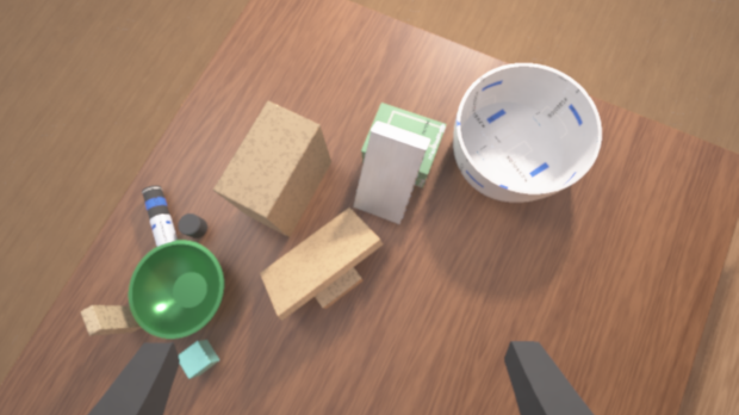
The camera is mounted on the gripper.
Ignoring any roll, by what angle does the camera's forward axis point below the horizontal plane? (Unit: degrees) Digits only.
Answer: 76
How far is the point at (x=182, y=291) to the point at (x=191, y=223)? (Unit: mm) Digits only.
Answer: 74
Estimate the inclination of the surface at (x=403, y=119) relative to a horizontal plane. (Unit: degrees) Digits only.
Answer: 0
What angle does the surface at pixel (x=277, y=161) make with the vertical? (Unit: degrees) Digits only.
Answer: 90
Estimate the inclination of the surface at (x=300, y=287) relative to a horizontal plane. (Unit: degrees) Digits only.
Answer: 41
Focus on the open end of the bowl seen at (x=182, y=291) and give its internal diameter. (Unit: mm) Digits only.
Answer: 89
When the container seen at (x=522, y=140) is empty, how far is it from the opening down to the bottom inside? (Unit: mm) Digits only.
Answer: 61
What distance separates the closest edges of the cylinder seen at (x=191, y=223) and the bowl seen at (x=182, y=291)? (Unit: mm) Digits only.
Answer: 10
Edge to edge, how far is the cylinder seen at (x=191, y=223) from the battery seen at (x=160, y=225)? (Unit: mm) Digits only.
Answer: 10
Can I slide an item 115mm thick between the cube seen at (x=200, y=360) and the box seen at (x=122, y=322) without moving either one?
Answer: no
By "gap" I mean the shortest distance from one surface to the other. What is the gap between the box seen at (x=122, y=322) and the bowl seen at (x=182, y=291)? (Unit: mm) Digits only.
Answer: 12
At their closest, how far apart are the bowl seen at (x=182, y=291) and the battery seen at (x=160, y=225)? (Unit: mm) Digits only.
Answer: 7
